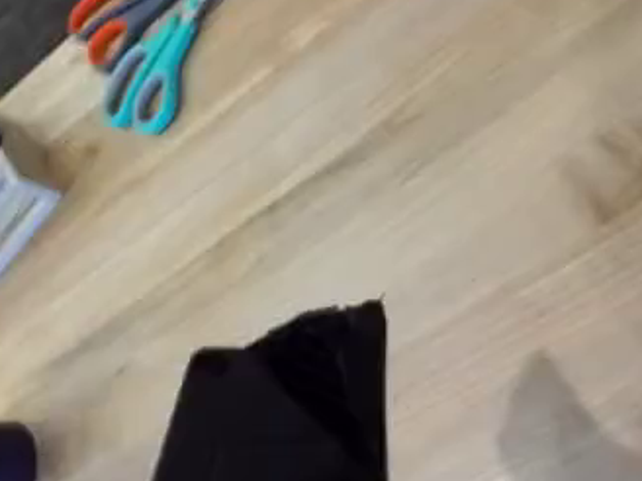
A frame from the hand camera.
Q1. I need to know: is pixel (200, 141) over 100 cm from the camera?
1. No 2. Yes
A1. 1. No

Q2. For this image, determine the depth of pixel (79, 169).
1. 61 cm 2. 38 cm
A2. 1. 61 cm

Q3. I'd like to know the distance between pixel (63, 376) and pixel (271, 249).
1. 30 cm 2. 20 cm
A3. 2. 20 cm

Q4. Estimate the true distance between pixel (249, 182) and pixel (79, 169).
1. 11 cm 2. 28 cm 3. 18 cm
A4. 3. 18 cm

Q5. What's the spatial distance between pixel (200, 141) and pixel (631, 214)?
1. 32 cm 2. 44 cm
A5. 1. 32 cm

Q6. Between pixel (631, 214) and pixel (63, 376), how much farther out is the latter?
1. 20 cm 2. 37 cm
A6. 1. 20 cm

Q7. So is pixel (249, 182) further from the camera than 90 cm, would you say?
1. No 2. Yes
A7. 1. No

